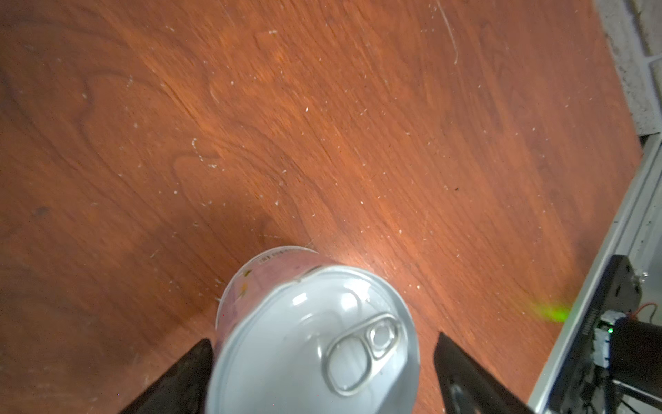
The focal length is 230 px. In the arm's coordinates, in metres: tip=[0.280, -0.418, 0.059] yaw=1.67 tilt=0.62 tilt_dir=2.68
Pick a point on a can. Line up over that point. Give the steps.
Can: pixel (316, 348)
Where the gripper would land: (323, 350)
Error right in the picture ≈ -0.009 m
Error up in the picture ≈ 0.010 m
Picture right, in the arm's axes = (cos(yaw), sin(yaw)) = (cos(1.67), sin(1.67)) = (-0.099, 0.995)
Picture up, in the arm's axes = (-sin(yaw), cos(yaw)) = (-0.995, -0.099)
Move = error right · picture right + error up · picture up = -0.009 · (-0.099, 0.995) + 0.010 · (-0.995, -0.099) = (-0.009, -0.010) m
New position = tip + move = (0.280, -0.418) + (-0.009, -0.010) = (0.271, -0.428) m
Length of the move = √((-0.009)² + (-0.010)²) = 0.013 m
Already lined up (within 0.02 m)? 0.013 < 0.02, so yes
